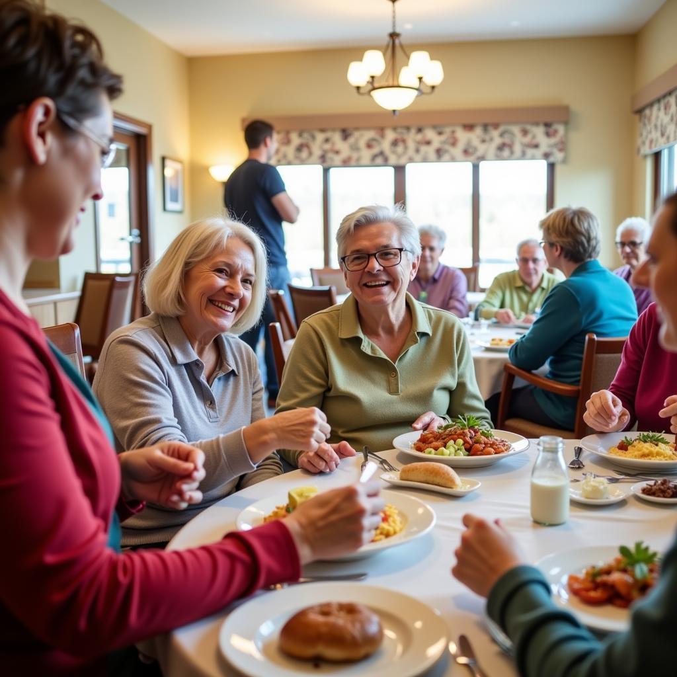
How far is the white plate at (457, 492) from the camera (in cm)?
138.4
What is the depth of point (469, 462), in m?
1.539
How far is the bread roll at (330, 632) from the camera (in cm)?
79.5
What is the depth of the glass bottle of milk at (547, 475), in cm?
119.6
